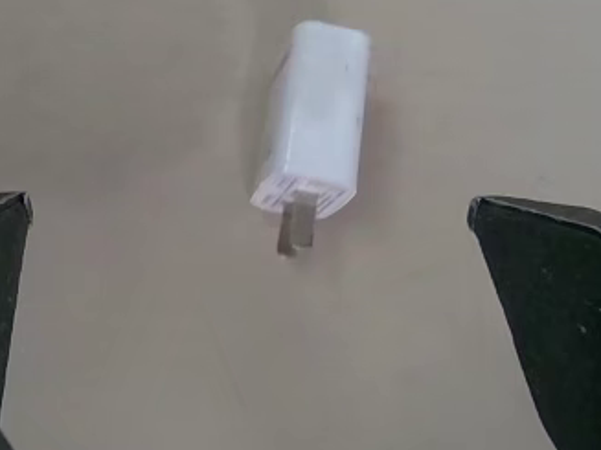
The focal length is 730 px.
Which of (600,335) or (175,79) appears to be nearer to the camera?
(600,335)

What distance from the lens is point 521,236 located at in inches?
3.73

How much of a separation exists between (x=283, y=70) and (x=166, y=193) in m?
0.05

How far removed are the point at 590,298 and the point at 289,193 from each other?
119 mm

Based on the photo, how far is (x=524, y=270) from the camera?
0.09 m

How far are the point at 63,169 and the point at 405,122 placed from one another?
10.8cm

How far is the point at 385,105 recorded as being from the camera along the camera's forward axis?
0.772 feet

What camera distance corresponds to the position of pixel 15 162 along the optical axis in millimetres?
200

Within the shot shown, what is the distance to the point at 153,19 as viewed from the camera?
8.74 inches

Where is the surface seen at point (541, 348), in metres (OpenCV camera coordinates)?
(0.027, 0.014, 0.091)

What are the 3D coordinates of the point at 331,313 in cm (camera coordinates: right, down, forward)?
(0.8, 2.4, 21.0)

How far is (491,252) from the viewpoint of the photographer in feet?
0.34

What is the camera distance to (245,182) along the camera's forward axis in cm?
21.7

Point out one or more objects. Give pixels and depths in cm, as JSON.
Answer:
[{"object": "charger", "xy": [322, 120], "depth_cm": 19.0}]

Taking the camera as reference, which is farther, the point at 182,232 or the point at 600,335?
the point at 182,232

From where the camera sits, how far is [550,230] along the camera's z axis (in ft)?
0.29
